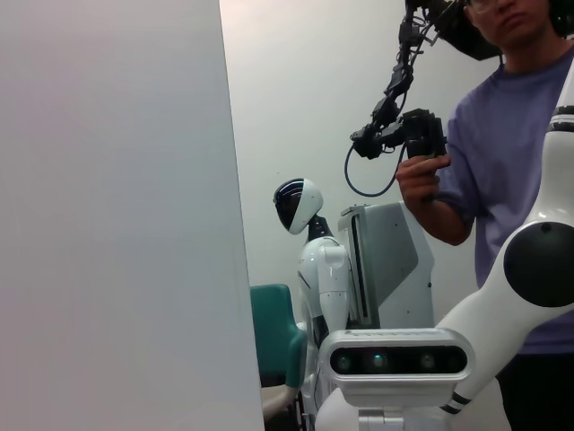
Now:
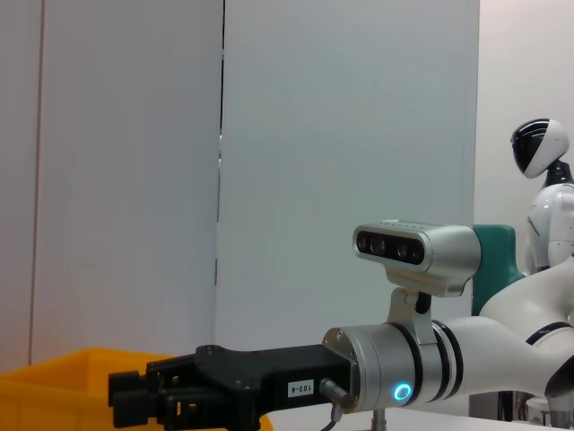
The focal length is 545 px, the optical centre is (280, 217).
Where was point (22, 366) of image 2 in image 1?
out of view
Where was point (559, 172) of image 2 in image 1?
[318, 227]
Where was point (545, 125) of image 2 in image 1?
[301, 184]
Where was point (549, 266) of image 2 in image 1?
[323, 317]
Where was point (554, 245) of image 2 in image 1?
[325, 296]
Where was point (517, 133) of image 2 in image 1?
[278, 193]
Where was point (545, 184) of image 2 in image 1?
[308, 239]
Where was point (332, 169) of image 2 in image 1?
[87, 274]
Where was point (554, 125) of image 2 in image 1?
[308, 184]
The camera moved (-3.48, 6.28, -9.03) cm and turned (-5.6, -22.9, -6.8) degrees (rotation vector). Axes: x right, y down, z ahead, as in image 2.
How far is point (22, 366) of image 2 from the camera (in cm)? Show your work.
In image 1: out of view, so can't triangulate
Estimated depth ≈ 50.9 cm
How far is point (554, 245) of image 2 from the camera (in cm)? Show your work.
In image 1: (325, 296)
Lens distortion: small
Without the rotation = (325, 296) rotated by (5.6, 22.9, 6.8) degrees = (555, 267)
Parallax in y = 267 - 245 = 22 px
Pixels from centre = 267 - 217 = 50 px
Depth = (focal length × move down - pixels from centre × move ahead) / parallax = (545 × 6.28 - 50 × (-9.03)) / 22 = (3422.6 - (-451.5)) / 22 = 3874.1 / 22 = 176.1 cm
